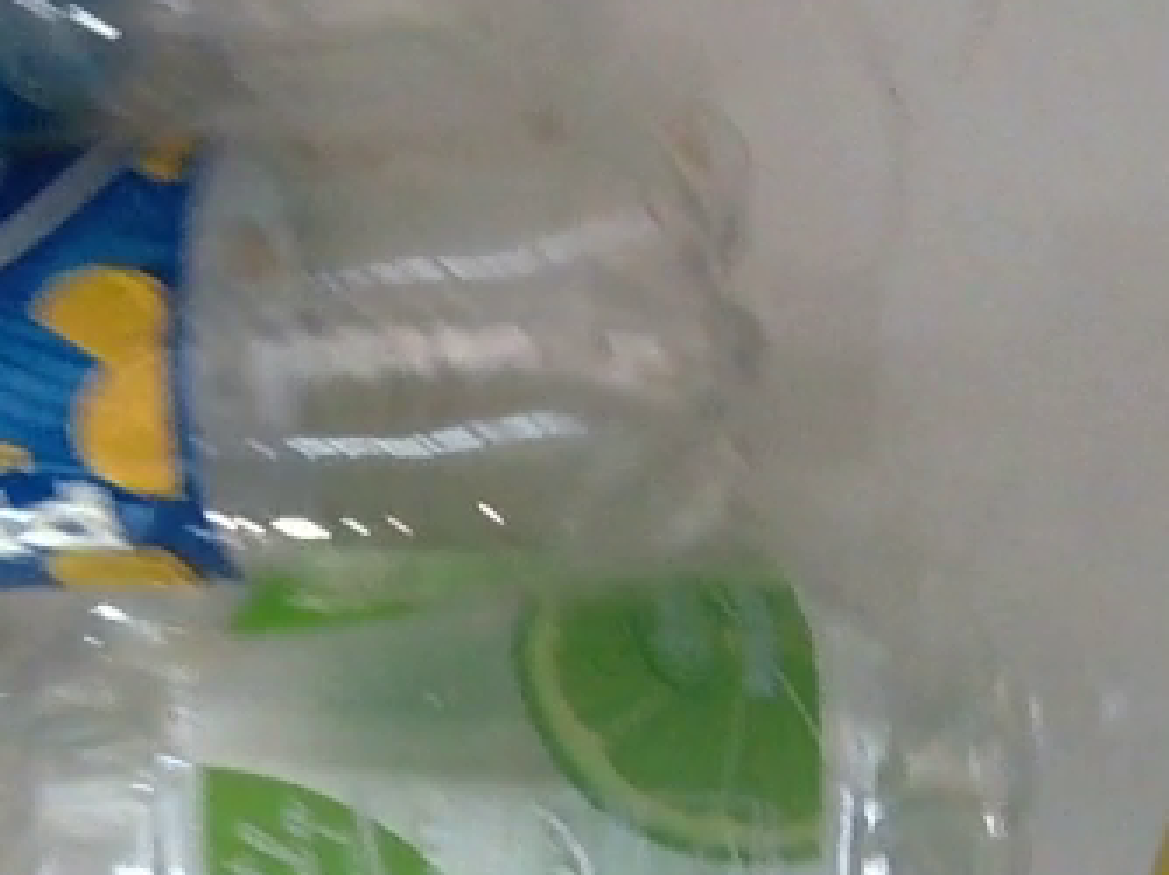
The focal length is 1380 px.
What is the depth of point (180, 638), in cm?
16.8
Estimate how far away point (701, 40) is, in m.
0.193
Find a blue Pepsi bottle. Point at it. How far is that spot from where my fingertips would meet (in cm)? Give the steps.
Where the fingertips would meet: at (503, 859), depth ≈ 9.4 cm
Blue Pepsi bottle: at (71, 386), depth ≈ 14.9 cm
Ahead = object depth - fingertip depth = 14.9 - 9.4 = 5.5 cm
Right of the fingertips ≈ -4.6 cm
Down from the fingertips ≈ -3.2 cm
Distance = √(ahead² + right² + down²) = √(5.5² + (-4.6)² + (-3.2)²) = 7.9 cm
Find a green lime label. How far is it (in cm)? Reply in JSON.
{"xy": [523, 841], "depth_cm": 15.7}
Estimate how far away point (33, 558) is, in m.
0.160
